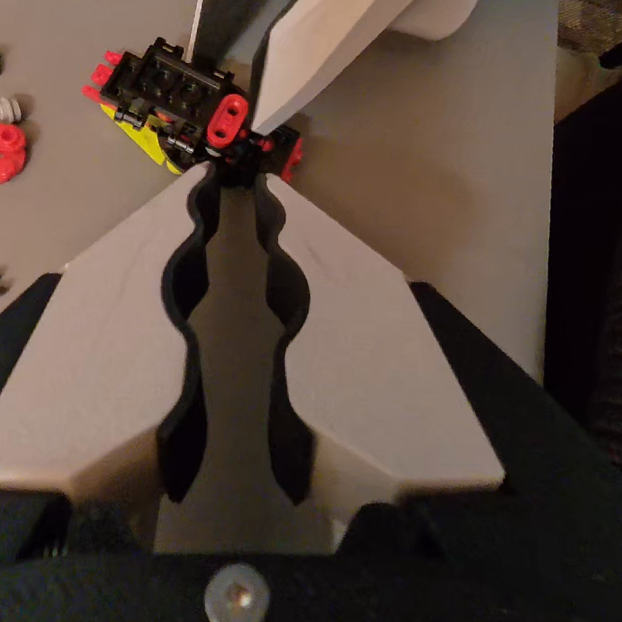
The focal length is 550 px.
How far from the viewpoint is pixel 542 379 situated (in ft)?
0.634

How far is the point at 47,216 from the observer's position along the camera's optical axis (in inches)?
5.68

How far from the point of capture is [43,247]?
0.144 metres

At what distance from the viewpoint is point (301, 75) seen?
0.430 feet

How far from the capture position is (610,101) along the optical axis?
0.783ft

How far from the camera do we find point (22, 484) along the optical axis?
2.52 inches

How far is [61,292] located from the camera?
0.288ft

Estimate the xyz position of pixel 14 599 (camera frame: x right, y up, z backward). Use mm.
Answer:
(-28, -26, -52)

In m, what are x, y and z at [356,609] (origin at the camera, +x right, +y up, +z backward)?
(0.003, -0.026, -0.055)

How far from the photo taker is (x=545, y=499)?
7.0cm

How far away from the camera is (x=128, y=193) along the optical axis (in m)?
0.152
